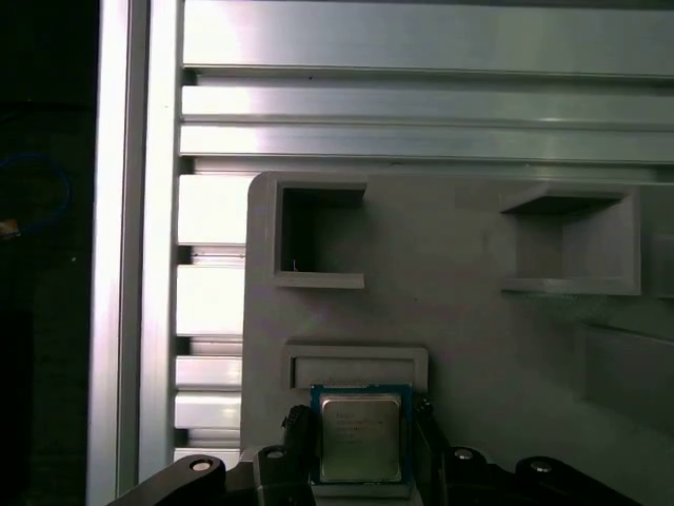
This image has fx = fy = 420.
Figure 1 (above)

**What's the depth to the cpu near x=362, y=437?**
approximately 14.7 cm

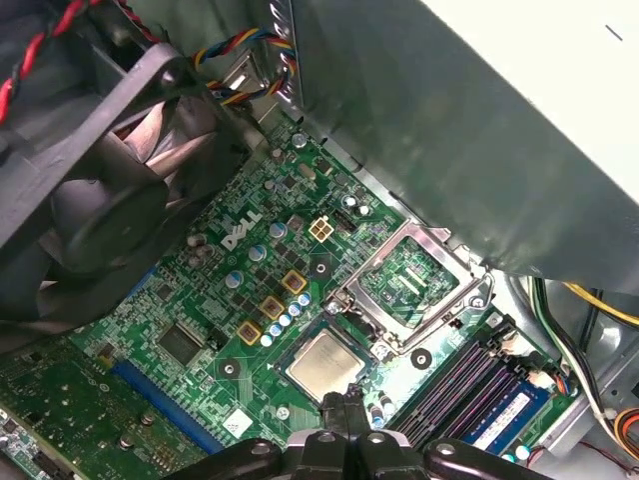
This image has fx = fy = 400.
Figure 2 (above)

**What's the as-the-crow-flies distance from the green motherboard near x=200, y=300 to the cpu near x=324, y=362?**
approximately 7.6 cm

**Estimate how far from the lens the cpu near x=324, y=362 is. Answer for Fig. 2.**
approximately 21.1 cm

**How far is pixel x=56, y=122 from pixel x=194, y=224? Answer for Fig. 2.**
approximately 14.2 cm

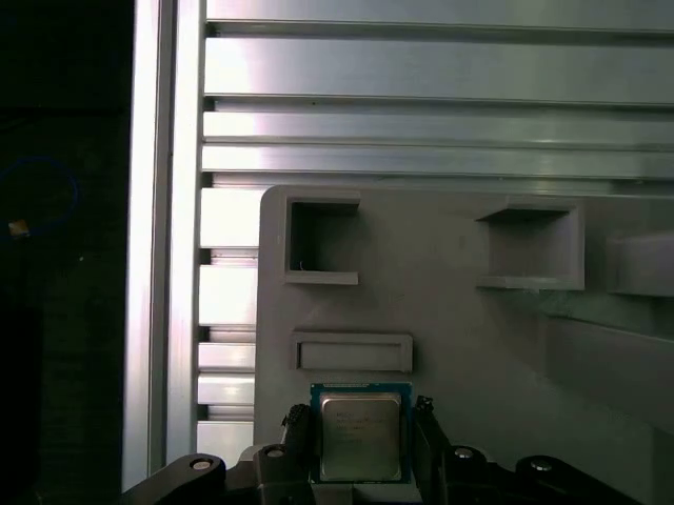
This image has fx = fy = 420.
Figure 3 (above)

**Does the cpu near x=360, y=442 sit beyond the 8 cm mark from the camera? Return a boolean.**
true

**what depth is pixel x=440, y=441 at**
approximately 12.7 cm

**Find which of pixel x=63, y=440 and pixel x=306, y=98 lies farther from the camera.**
pixel x=63, y=440

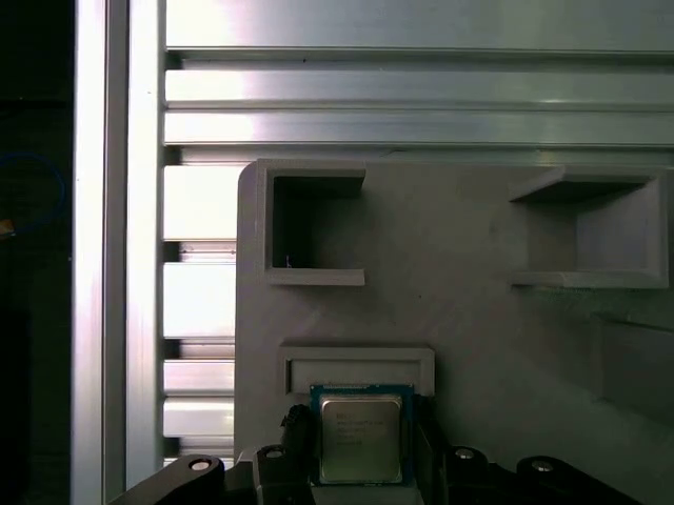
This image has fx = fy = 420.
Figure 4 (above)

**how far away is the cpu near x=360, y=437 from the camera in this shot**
approximately 14.8 cm

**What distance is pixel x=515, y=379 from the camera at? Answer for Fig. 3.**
approximately 20.9 cm

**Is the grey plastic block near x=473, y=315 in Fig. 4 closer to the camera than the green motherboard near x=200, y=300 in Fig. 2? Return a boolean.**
true

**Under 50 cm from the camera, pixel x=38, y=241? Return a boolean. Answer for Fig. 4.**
false

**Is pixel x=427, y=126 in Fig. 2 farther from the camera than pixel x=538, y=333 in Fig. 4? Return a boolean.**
false

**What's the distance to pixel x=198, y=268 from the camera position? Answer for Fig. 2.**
approximately 21.6 cm

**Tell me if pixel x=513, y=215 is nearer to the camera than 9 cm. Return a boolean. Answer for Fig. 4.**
false

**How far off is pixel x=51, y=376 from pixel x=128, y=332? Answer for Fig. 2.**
approximately 4.8 cm

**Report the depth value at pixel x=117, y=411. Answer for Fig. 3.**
approximately 106.1 cm

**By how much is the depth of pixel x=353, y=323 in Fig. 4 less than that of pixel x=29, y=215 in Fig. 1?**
88.2 cm

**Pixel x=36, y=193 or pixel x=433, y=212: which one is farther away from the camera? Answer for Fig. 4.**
pixel x=36, y=193

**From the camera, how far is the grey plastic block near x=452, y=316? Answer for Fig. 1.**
approximately 17.8 cm

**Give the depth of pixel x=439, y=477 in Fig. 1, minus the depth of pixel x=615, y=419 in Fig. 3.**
-9.7 cm

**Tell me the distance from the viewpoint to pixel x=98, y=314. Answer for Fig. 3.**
approximately 107.0 cm

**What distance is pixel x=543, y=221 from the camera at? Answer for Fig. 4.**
approximately 16.6 cm

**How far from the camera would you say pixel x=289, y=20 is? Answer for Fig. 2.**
approximately 12.9 cm

